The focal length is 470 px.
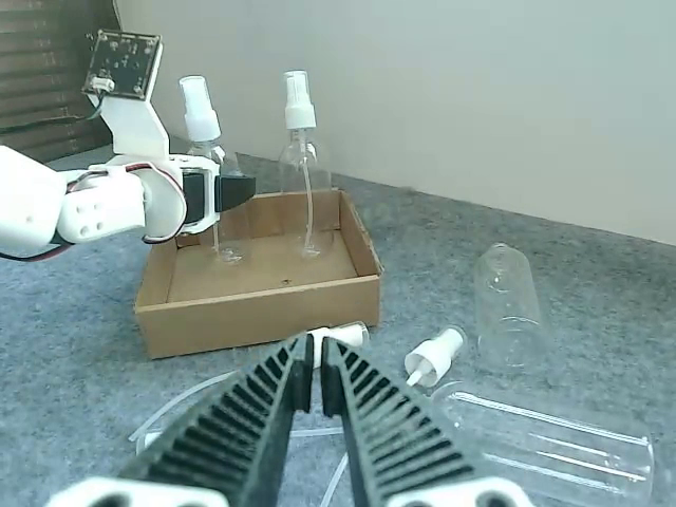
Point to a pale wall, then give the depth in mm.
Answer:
(475,96), 434 mm

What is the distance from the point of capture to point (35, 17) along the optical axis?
58.5cm

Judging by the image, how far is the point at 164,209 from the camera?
0.28 m

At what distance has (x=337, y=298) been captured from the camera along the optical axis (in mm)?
304

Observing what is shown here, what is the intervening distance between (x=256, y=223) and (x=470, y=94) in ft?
0.75

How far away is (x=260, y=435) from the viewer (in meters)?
0.09

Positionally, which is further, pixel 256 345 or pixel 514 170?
pixel 514 170

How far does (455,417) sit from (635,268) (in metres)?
0.22

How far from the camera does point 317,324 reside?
1.026 feet

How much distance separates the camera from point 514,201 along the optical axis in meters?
0.46

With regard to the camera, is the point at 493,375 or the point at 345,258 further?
the point at 345,258

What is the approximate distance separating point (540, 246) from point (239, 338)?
0.860ft

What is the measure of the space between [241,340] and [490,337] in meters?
0.16

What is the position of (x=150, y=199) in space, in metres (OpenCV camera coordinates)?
(-0.117, -0.032, 0.279)

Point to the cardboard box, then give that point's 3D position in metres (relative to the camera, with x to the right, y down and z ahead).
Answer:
(265, 311), at (-0.053, 0.036, 0.298)

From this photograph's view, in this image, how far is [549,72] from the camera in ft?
1.29

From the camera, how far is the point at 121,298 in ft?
1.19

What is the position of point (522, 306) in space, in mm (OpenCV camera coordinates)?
(109, 34, 303)

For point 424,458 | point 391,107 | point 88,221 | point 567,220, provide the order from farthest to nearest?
point 391,107
point 567,220
point 88,221
point 424,458
